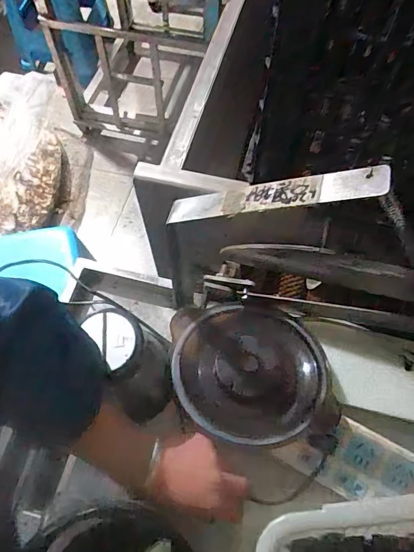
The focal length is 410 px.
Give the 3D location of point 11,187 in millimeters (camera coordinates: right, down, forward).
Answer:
(-644, -292, 1343)

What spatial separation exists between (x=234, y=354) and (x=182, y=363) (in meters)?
0.061

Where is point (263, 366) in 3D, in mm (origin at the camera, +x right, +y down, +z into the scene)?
(63, 102, 470)

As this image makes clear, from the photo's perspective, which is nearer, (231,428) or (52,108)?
(231,428)

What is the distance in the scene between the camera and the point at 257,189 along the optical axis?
357 mm

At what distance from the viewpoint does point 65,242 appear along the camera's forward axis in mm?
919

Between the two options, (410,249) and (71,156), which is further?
(71,156)

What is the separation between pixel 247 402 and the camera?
0.444 m

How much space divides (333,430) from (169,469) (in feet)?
0.606

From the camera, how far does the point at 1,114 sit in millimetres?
1545

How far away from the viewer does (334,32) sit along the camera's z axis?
0.512 metres

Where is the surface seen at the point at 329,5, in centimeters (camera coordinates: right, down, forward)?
(13.5, -29.8, 45.3)

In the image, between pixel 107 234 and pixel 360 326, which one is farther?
pixel 107 234

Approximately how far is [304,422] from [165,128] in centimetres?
139.6

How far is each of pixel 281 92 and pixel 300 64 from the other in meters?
0.068

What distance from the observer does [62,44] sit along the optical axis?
144.5cm

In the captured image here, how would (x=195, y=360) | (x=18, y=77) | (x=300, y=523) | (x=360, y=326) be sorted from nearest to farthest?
(x=300, y=523) < (x=195, y=360) < (x=360, y=326) < (x=18, y=77)

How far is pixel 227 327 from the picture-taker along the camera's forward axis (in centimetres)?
50.8

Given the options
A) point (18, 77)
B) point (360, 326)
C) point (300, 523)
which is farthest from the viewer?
point (18, 77)

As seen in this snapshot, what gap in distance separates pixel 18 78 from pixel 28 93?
57 millimetres

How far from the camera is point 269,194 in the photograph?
0.349 metres

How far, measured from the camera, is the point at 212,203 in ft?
1.219

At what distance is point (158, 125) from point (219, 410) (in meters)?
1.380
